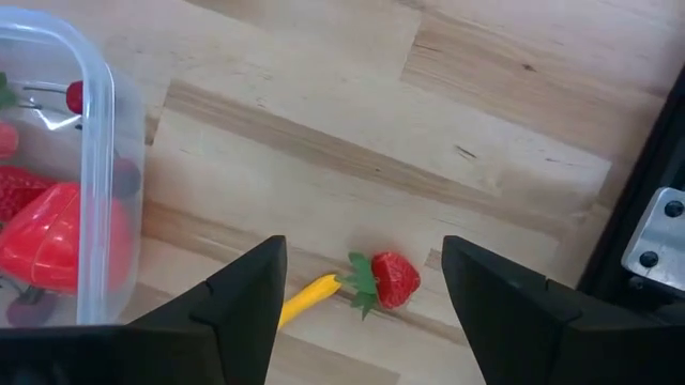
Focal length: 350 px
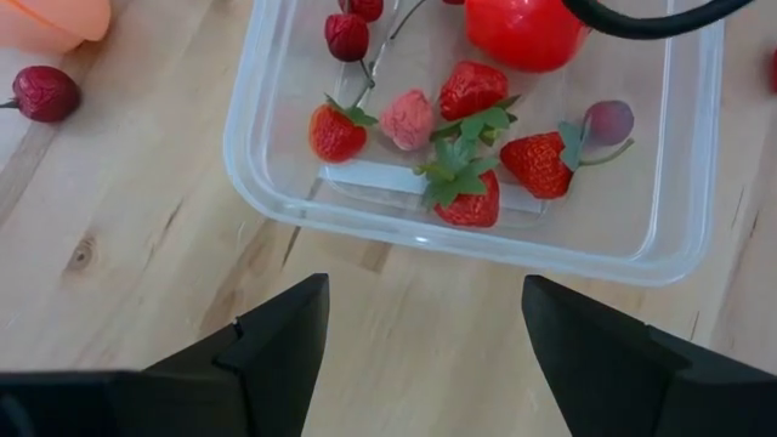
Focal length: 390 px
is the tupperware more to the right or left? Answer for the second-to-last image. left
